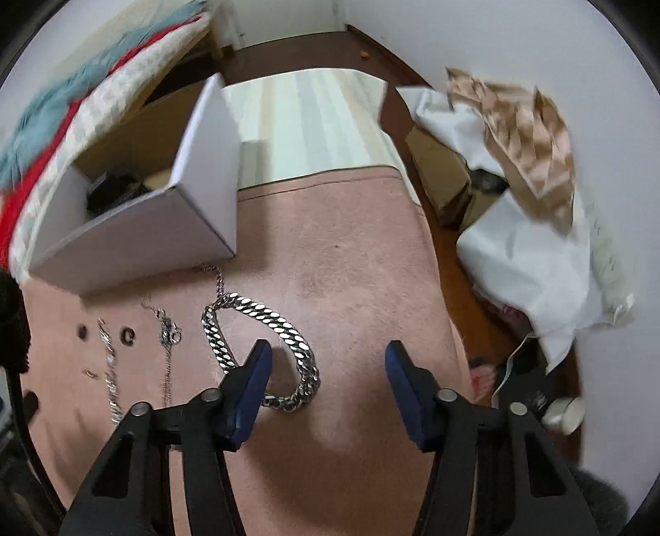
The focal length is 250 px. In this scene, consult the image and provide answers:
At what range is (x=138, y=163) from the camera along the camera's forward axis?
6.79 inches

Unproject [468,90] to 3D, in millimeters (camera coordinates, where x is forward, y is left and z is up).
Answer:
(486, -398, 538)

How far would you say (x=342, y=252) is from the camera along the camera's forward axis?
149 millimetres

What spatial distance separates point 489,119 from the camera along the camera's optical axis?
0.48m

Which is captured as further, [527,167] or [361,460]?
[527,167]

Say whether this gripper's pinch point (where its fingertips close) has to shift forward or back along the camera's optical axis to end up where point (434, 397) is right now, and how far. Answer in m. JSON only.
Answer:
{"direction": "back", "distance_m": 0.057}

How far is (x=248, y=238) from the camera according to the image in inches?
6.16

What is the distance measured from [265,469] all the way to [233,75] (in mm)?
1791

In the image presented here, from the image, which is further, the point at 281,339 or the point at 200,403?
the point at 281,339

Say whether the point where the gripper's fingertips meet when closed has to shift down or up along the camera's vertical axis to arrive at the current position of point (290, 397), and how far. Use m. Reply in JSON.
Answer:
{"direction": "down", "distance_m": 0.025}

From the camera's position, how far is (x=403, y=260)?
0.14m

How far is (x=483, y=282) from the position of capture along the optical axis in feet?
1.59

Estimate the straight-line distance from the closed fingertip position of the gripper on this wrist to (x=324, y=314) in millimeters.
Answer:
20

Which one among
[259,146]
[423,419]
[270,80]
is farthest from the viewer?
[270,80]

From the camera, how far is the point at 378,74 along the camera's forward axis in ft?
3.27

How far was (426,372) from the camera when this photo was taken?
8.6 centimetres

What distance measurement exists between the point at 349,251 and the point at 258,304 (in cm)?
6.1

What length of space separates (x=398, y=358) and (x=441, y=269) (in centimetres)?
57.7

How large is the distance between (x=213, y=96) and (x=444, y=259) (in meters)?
0.62

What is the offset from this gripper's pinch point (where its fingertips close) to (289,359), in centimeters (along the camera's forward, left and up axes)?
(0.1, 2.2, -0.6)

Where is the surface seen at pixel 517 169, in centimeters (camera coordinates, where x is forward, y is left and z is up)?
(41.1, -42.6, 24.9)

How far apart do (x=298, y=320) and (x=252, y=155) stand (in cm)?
14.1

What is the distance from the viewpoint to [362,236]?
152mm

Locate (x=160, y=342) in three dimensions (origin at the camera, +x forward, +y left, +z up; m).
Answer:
(0.136, 0.109, -0.041)

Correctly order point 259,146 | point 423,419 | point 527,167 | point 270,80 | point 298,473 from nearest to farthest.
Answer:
point 423,419 < point 298,473 < point 259,146 < point 270,80 < point 527,167

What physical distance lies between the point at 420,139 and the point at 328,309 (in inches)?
25.74

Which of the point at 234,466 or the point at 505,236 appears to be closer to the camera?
the point at 234,466
